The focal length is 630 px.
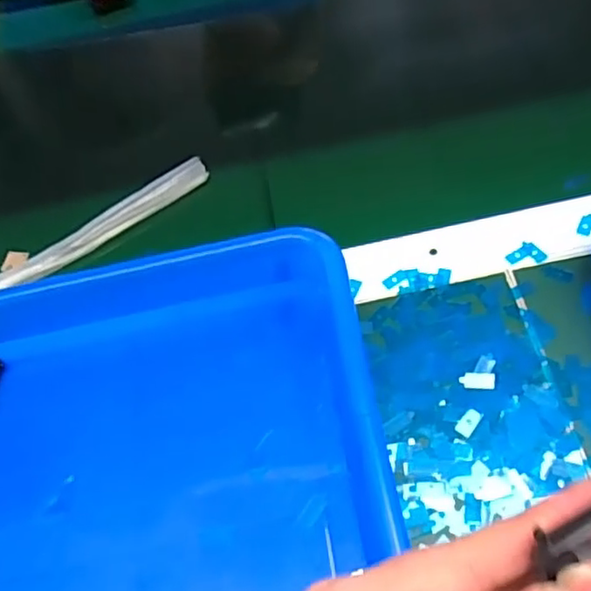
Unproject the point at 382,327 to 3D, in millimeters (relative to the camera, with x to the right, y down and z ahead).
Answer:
(49, 18, 346)

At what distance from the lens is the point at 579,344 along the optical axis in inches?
12.57

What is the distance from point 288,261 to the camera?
35.1cm

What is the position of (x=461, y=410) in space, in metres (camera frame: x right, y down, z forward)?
(0.084, 0.058, 0.311)

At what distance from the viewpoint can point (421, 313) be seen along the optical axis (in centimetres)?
34.7

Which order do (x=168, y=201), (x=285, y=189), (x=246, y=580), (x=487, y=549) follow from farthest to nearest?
(x=285, y=189)
(x=168, y=201)
(x=246, y=580)
(x=487, y=549)

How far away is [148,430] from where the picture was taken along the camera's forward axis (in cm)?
33.5

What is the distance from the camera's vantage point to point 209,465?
32.1 cm

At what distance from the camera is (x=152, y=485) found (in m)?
0.32

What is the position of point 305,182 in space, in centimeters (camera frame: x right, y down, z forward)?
(1.1, -10.3, 58.8)

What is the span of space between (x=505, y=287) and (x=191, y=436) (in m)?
0.19

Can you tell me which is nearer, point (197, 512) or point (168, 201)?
point (197, 512)

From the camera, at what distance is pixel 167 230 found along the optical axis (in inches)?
17.05

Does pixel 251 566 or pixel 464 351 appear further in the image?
pixel 464 351

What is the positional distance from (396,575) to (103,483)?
7.82 inches

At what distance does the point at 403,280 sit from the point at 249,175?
5.61 inches

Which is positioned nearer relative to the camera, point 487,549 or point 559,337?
point 487,549

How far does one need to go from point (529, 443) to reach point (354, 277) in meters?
0.14

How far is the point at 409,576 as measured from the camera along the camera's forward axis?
0.17 metres

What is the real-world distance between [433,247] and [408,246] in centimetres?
1.5

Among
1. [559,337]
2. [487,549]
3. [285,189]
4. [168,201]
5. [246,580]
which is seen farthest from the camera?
[285,189]

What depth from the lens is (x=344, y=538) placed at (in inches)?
11.01

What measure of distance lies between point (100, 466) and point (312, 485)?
11.1cm
